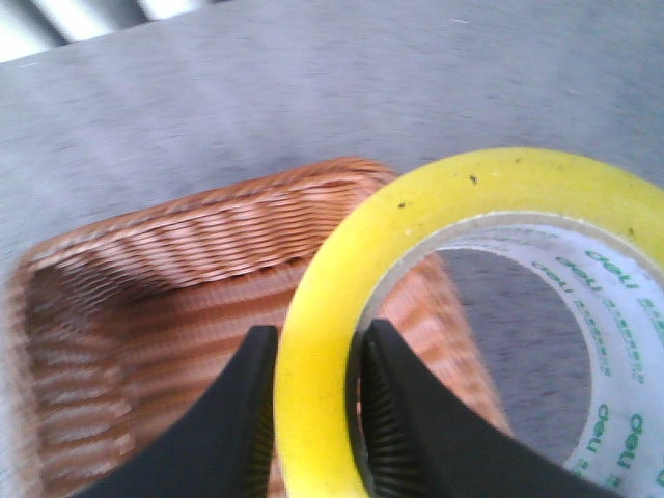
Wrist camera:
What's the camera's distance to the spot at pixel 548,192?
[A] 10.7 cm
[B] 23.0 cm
A
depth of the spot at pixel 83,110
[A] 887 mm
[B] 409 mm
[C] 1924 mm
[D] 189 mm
B
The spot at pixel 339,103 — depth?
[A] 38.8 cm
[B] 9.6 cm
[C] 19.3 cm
A
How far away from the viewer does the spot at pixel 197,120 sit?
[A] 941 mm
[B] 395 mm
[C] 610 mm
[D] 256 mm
B
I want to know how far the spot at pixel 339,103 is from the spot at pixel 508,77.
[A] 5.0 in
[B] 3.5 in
A
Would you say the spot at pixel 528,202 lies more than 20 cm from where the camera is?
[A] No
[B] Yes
A
